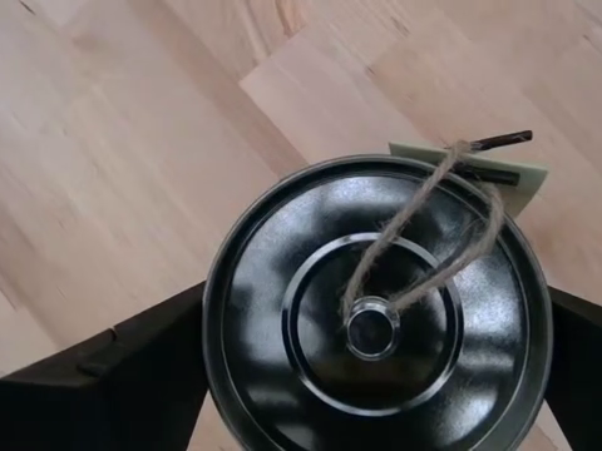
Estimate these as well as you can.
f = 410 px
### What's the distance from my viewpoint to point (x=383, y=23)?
approximately 7 in

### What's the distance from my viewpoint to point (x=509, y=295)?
approximately 3 in

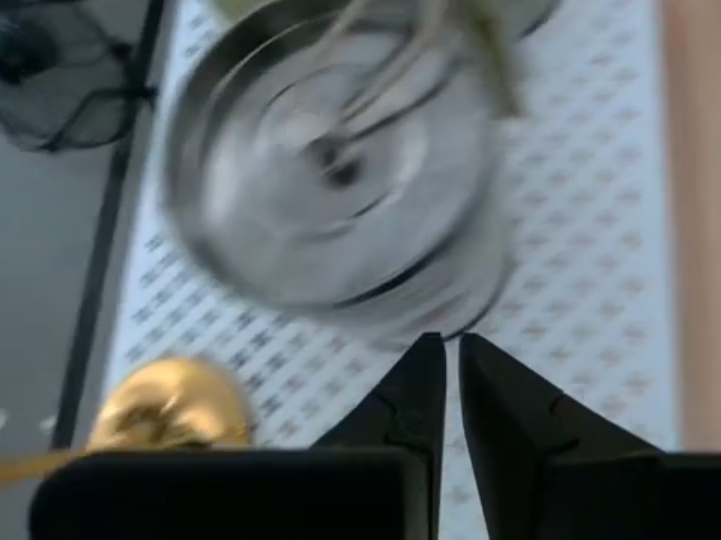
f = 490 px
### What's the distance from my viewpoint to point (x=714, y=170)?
approximately 11 in

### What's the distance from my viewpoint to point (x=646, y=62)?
approximately 7 in

